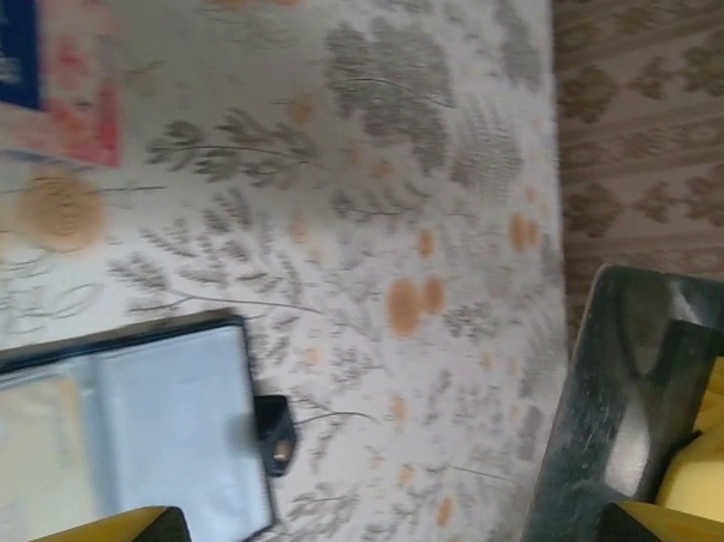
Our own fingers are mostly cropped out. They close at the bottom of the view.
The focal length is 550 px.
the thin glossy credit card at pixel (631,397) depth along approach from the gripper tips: 2.8 cm
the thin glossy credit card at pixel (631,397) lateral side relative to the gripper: right
